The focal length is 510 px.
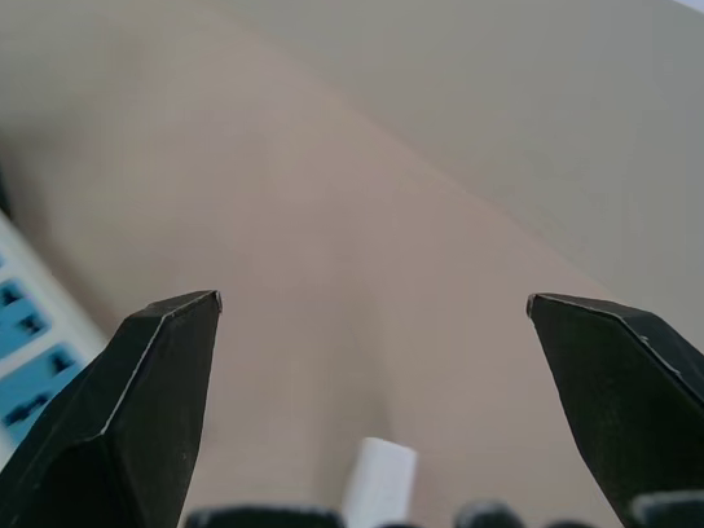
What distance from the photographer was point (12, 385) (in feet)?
0.600

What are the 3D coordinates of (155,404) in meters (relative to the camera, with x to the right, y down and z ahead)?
(-0.026, 0.019, 0.067)

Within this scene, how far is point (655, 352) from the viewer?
0.069 meters

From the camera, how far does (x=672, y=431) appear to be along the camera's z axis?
66 mm

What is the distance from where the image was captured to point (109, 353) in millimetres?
67

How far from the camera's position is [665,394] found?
0.218ft

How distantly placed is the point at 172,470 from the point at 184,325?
2.1 cm

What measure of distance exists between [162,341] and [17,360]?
157 mm

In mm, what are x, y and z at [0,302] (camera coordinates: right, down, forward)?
(-142, 15, 200)

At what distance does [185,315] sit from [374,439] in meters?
0.156

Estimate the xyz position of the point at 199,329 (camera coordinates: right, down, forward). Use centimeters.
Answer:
(-2.7, 1.2, 9.1)

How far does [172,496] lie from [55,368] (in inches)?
5.76

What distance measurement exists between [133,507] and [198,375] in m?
0.029

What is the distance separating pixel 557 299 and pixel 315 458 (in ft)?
0.497

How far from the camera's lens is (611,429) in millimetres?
77

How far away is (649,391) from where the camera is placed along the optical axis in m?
0.069

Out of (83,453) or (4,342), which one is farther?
(4,342)

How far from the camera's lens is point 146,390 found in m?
0.065

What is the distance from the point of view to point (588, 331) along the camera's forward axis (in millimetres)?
84
